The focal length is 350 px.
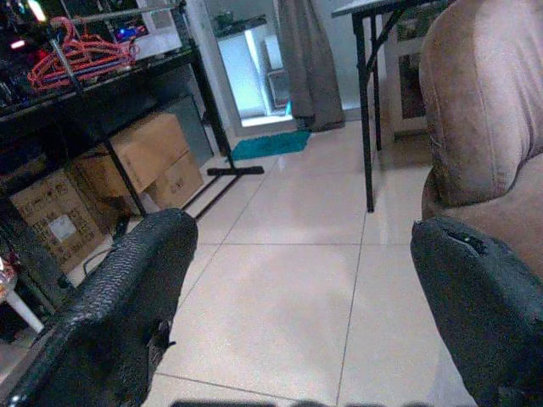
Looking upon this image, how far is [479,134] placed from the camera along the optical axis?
22.33 inches

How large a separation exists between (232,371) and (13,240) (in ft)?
2.522

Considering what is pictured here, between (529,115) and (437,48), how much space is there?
233 mm

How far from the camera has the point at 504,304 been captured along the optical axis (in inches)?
2.52

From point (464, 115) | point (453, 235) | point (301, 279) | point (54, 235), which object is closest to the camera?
point (453, 235)

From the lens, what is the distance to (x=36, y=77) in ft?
3.810

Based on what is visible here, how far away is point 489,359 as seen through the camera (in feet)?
0.226

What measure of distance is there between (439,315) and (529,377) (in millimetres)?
25

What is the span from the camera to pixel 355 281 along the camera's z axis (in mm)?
1033

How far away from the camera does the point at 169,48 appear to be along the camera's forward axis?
1.651 m

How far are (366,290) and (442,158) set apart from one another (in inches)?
20.25

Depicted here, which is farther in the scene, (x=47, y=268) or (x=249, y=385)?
(x=47, y=268)

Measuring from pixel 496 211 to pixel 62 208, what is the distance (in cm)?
153.1

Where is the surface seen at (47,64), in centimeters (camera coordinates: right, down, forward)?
(-74.9, -45.6, 113.7)

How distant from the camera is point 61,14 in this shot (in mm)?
1273

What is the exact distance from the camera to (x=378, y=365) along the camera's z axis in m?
0.809

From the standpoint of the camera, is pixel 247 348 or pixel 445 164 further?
pixel 247 348

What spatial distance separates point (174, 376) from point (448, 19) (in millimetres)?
1046

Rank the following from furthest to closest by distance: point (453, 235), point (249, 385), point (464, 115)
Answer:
1. point (249, 385)
2. point (464, 115)
3. point (453, 235)

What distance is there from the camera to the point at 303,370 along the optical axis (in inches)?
33.22

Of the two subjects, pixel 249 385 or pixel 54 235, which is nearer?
pixel 249 385

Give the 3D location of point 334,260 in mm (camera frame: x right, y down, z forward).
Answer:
(195, 189, 1133)

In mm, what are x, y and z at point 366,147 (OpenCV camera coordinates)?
(300, -184, 1141)
